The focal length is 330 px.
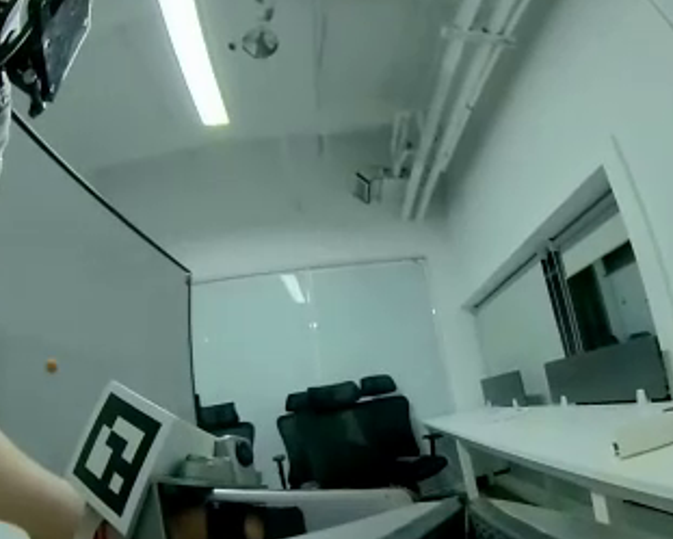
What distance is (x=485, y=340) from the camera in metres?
2.769

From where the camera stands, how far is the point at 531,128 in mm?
1673

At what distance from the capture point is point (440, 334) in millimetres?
2981

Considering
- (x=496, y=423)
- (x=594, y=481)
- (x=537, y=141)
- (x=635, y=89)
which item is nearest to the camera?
(x=594, y=481)

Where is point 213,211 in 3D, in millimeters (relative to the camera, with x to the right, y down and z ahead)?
(-1284, -612, 3610)

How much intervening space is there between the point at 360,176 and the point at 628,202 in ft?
8.547

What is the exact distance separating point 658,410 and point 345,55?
3.168 metres

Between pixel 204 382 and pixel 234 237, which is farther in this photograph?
pixel 234 237

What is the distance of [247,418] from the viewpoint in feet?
9.285

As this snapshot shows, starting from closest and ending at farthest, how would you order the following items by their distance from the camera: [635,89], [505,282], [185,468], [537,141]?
[185,468], [635,89], [537,141], [505,282]

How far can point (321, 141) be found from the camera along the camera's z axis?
3710 millimetres

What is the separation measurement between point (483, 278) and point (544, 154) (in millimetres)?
1190

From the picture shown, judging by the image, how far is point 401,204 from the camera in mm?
3495

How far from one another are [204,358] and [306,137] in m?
2.482

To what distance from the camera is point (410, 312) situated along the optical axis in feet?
10.129

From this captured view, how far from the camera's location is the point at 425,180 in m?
2.943

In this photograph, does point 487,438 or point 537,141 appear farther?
point 537,141

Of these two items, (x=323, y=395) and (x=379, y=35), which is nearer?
(x=323, y=395)

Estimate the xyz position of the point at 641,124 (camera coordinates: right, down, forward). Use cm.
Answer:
(107.8, -64.0, 87.0)

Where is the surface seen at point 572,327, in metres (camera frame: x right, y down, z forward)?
(1.379, 0.313, 1.575)

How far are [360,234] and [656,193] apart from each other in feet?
9.003

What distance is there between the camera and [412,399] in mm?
2779

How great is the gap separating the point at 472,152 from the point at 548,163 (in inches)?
44.00
